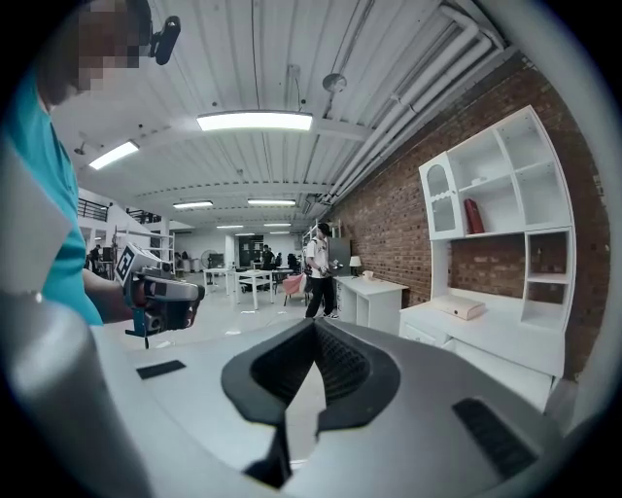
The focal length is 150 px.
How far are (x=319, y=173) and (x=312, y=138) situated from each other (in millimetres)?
1073

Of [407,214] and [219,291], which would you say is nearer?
[407,214]

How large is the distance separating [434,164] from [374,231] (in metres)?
1.478

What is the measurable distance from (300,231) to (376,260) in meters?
2.735

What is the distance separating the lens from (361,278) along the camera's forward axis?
7.686 feet

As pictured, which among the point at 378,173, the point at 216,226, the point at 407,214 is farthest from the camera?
the point at 216,226

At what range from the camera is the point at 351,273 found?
296.8 cm

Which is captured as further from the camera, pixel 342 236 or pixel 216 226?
pixel 216 226

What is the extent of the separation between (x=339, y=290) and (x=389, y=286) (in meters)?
0.872

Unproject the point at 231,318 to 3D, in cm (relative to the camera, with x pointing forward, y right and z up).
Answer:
(236.3, -154.1, -127.6)

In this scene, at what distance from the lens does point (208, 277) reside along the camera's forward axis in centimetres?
417.8

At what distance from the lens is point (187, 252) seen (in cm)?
390.2

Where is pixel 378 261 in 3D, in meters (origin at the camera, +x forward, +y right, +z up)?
(2.220, 0.996, -0.187)

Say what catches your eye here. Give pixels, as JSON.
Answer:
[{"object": "desk", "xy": [486, 335]}]

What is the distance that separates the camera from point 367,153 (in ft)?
5.898

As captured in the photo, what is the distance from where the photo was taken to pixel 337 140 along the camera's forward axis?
1.963m

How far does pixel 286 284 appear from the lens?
3.188m

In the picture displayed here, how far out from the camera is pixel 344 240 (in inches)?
120.35
